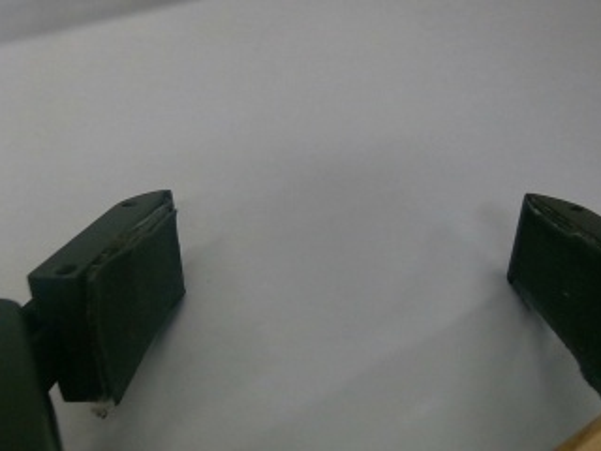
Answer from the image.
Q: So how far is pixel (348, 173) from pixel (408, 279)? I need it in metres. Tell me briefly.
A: ~0.038 m
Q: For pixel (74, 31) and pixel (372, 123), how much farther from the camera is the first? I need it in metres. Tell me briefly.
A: 0.031 m behind.
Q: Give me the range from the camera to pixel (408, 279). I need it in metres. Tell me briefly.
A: It's roughly 0.103 m from the lens.
